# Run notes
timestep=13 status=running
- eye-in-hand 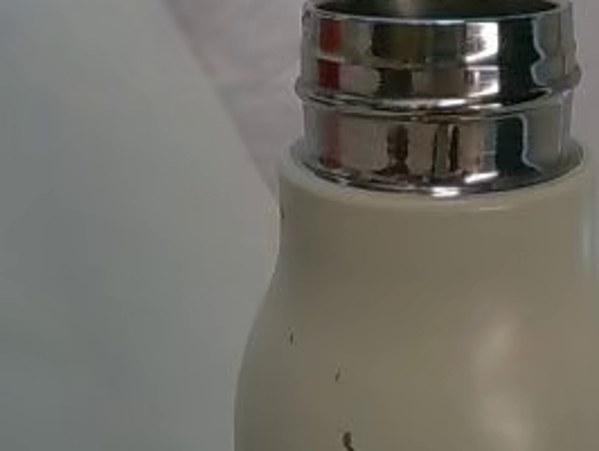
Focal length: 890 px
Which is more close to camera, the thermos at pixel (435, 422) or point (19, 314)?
the thermos at pixel (435, 422)

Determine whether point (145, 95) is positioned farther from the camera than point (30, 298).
yes

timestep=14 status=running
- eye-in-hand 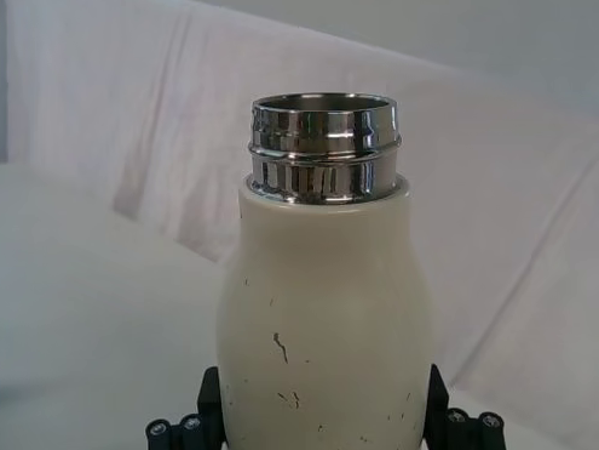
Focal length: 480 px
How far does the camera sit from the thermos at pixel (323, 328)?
~0.127 m

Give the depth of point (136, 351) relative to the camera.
~0.411 m

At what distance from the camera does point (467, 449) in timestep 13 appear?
~0.127 m

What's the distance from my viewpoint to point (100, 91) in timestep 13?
~0.467 m

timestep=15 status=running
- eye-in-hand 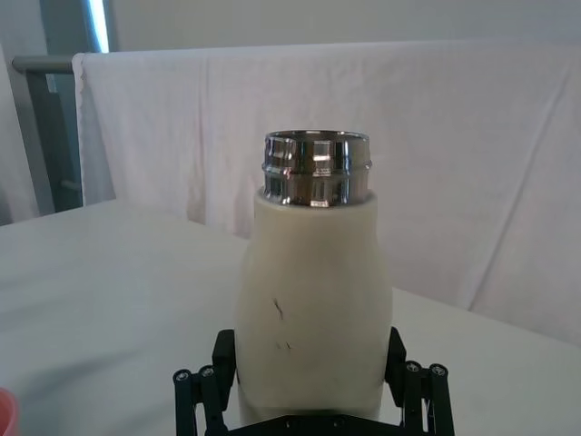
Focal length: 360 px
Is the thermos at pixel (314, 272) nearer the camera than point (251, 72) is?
yes

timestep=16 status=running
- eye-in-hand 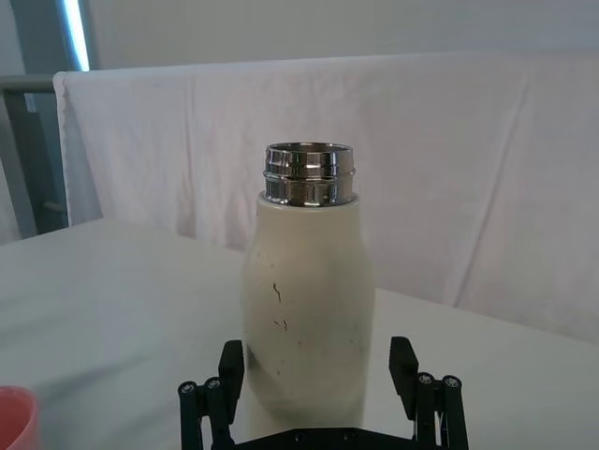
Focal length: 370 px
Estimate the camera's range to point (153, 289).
~0.508 m

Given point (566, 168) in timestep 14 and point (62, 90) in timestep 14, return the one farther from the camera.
point (62, 90) in timestep 14

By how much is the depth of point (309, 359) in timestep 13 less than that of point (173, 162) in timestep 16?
0.611 m

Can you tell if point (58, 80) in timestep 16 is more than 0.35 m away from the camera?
yes

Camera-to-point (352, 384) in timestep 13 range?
~0.131 m

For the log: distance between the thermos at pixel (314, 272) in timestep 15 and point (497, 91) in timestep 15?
~0.394 m

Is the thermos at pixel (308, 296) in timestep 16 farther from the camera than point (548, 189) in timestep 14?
no

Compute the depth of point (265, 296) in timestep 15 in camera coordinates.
~0.133 m

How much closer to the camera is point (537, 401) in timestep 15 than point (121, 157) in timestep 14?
0.441 m

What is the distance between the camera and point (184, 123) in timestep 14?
~0.683 m

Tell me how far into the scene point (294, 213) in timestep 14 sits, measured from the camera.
~0.121 m

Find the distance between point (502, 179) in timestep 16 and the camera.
~0.448 m

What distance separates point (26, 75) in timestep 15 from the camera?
~1.001 m

